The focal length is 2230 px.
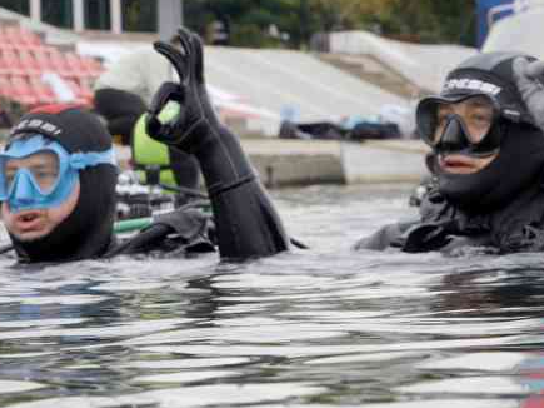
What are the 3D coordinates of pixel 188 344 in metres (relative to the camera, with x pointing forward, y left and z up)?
(5.72, 0.21, -0.36)

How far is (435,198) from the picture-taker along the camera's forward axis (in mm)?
8539

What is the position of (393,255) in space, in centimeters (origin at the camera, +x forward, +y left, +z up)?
(857, -47, -20)

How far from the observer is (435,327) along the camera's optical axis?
5922mm

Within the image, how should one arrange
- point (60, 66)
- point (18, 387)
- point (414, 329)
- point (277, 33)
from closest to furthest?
point (18, 387) < point (414, 329) < point (60, 66) < point (277, 33)

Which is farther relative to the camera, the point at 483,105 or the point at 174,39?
the point at 174,39

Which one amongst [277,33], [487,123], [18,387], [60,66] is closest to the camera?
[18,387]

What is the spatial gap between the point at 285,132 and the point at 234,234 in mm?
17310

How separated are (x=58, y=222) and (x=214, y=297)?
128 centimetres

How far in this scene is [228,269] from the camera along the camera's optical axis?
827cm

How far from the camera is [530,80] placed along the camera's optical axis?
7.89m

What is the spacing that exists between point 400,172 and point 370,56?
3002 cm

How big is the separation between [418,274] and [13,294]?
55.8 inches

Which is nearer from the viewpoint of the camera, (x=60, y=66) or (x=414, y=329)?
(x=414, y=329)

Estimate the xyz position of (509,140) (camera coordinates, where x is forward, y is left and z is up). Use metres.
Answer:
(7.86, -0.84, 0.22)

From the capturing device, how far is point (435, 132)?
8.05 meters

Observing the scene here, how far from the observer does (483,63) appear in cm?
804

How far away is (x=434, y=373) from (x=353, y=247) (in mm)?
4714

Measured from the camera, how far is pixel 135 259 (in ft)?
28.3

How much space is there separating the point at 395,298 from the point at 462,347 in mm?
1578

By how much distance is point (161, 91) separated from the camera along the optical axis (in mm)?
7910

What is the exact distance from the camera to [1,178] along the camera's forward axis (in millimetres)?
8311
